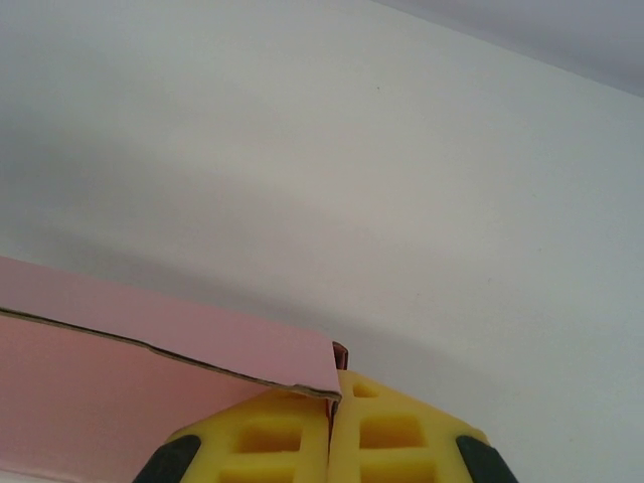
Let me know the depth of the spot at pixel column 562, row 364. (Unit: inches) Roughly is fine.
approximately 9 inches
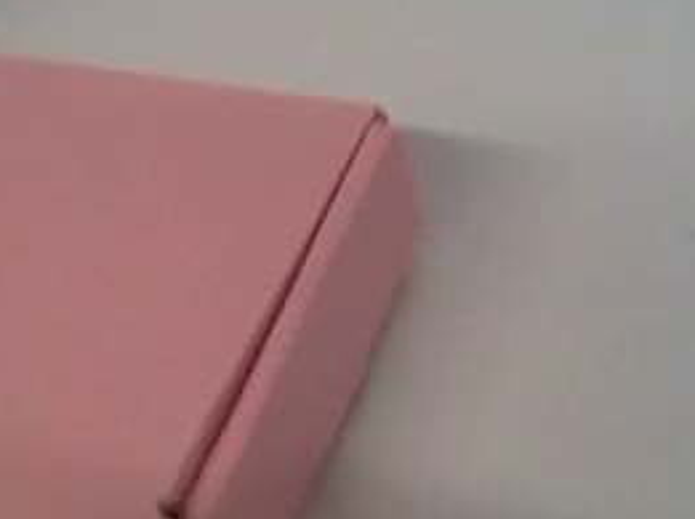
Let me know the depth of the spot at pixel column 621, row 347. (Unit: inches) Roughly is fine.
approximately 9 inches
